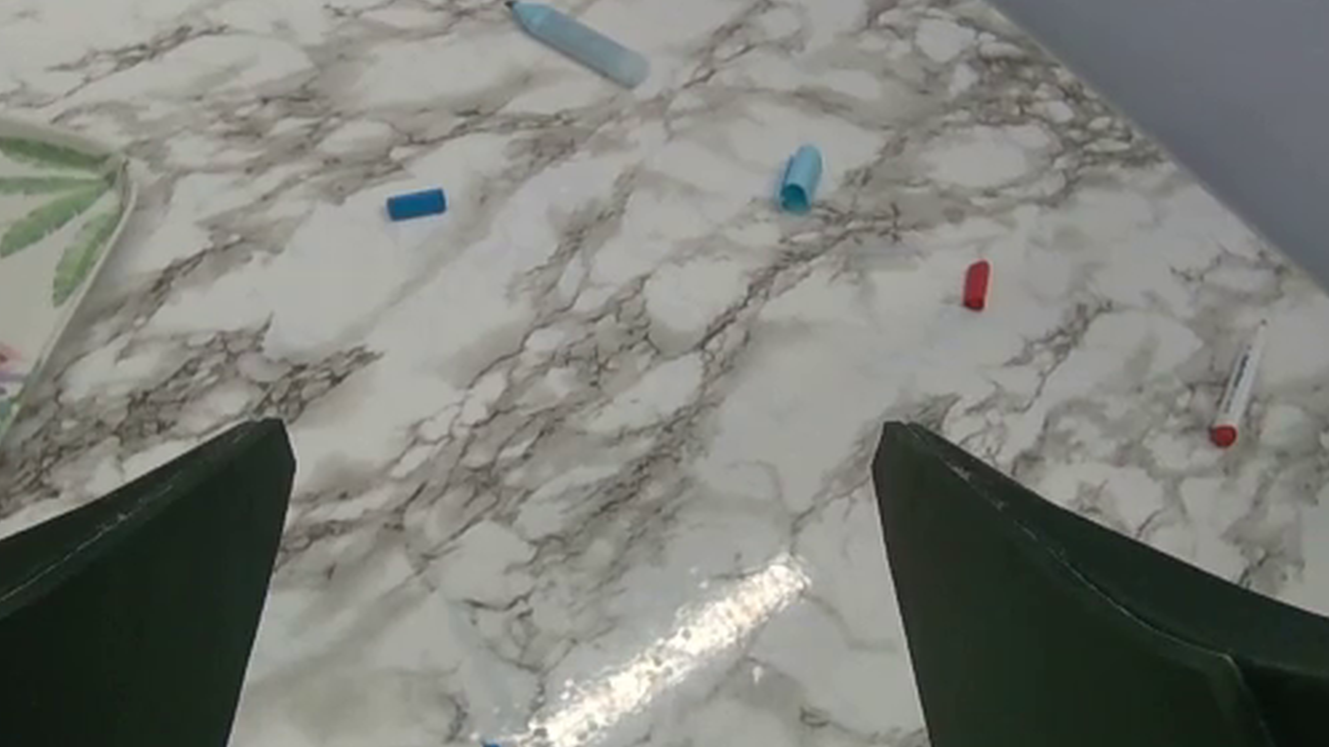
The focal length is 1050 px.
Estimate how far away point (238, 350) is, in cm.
49.9
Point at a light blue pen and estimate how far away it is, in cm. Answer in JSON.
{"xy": [561, 33], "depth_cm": 67.0}
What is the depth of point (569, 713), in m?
0.43
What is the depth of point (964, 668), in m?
0.11
